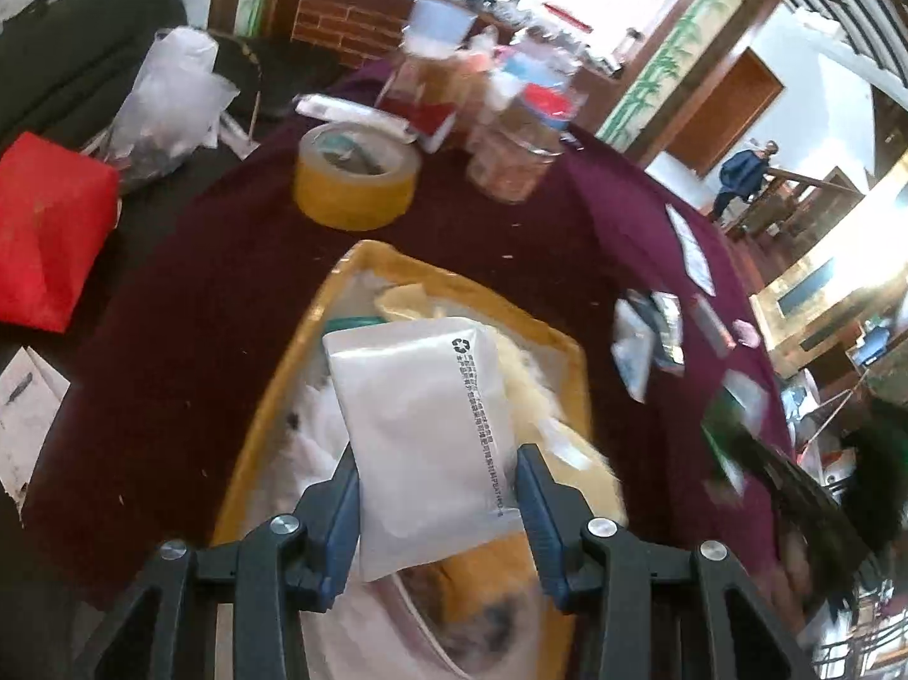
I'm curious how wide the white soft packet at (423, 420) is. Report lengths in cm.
I'd estimate 4.9 cm.
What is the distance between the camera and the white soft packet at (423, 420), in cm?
Roughly 11.1 cm.
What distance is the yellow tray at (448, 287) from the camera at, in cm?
27.2 cm.
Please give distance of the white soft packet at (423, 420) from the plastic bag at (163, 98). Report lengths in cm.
Around 85.4 cm, point to point.
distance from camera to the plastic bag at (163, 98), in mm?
Roughly 504 mm.
